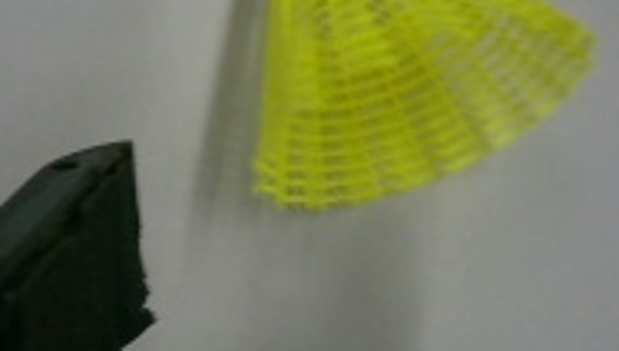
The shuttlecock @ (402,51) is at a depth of 0.143m.
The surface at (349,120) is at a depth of 0.148m.
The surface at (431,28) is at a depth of 0.141m.
